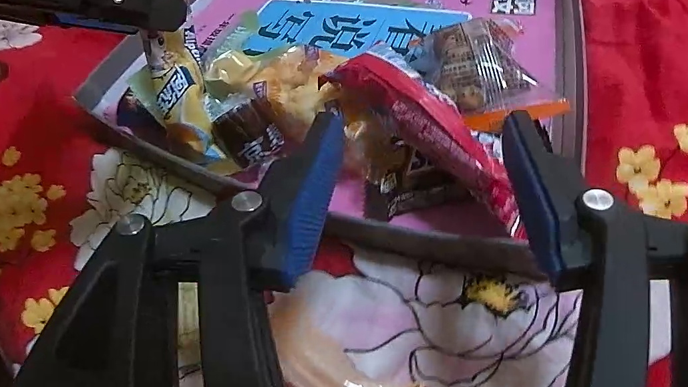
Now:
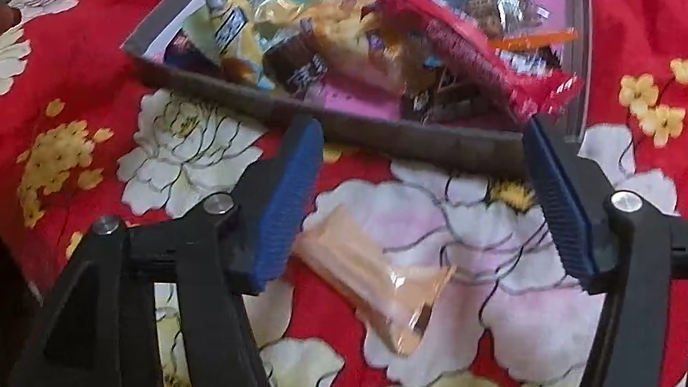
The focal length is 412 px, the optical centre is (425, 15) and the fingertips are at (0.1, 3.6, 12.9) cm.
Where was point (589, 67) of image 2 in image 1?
[584, 137]
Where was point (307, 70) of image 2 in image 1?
[259, 144]
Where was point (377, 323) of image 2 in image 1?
out of view
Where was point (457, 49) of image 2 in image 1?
[428, 134]
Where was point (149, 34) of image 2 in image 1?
[101, 85]
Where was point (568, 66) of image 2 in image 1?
[558, 141]
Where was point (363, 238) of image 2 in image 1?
[323, 336]
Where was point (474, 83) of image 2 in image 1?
[448, 171]
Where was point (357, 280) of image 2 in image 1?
out of view
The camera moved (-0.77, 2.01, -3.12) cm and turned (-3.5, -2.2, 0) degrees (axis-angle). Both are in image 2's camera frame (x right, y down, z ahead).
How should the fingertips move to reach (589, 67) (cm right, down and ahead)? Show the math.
In image 1: (584, 137)
Lens distortion: too large to triangulate
Depth: about 18.2 cm
Right of the camera: about 7.7 cm
Down from the camera: about 2.5 cm
From the fingertips = (right, down, depth) - fingertips = (7.7, 2.5, 18.2) - (0.1, 3.6, 12.9) = (7.6, -1.1, 5.3) cm
Between the fingers? no
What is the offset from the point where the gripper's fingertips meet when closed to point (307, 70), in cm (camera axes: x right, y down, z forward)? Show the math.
In image 1: (259, 144)
Lens distortion: too large to triangulate
Depth: about 21.6 cm
Right of the camera: about -6.4 cm
Down from the camera: about 3.0 cm
From the fingertips = (right, down, depth) - fingertips = (-6.4, 3.0, 21.6) - (0.1, 3.6, 12.9) = (-6.5, -0.6, 8.7) cm
Between the fingers? no
